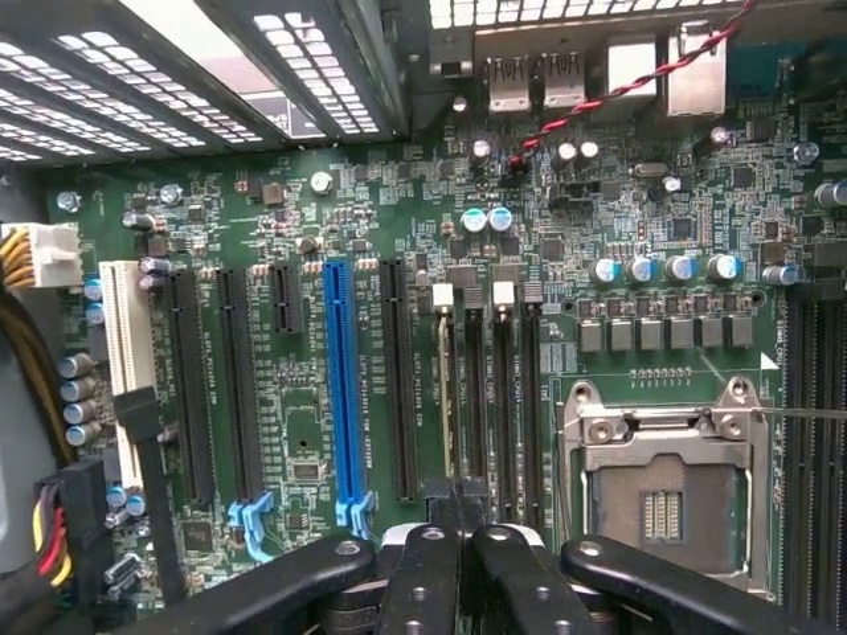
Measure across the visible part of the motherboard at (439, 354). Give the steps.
Real size: about 26.7 cm
Opposite edges: (68, 361), (786, 348)
Size in the image = sqrt((786 - 68)^2 + (361 - 348)^2) = 718 px
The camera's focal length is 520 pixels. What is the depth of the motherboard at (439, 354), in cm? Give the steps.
Distance from the camera = focal length * real size / size in the image = 520 * 26.7 / 718 = 19.3 cm
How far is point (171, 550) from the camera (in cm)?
20.5
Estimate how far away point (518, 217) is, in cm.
18.8
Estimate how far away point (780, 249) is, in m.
0.181
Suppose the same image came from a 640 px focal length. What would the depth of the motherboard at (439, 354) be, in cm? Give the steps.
Distance from the camera = focal length * real size / size in the image = 640 * 26.7 / 718 = 23.8 cm
